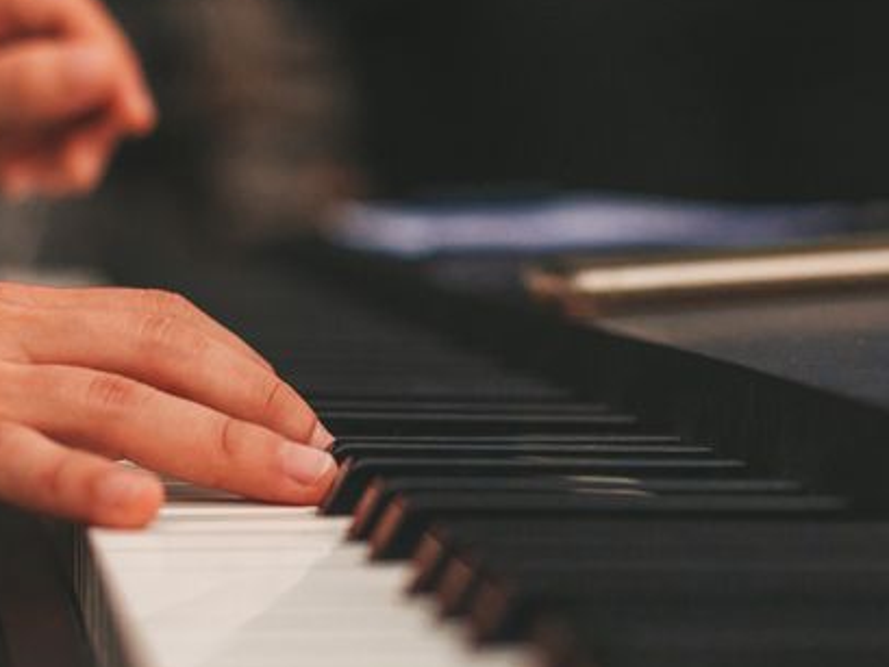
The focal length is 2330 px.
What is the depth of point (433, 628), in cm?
42.4
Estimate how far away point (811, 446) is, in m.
0.485
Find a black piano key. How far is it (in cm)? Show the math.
Location: (666, 507)
Edge pixels: (379, 520), (844, 502)
Size in pixels = sqrt((844 - 379)^2 + (520 - 502)^2) = 465 px
Physical size ≈ 9.2 cm
Depth = focal length * physical size / size in pixels = 2330 * 9.2 / 465 = 46.1 cm
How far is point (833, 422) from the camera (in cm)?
47.7
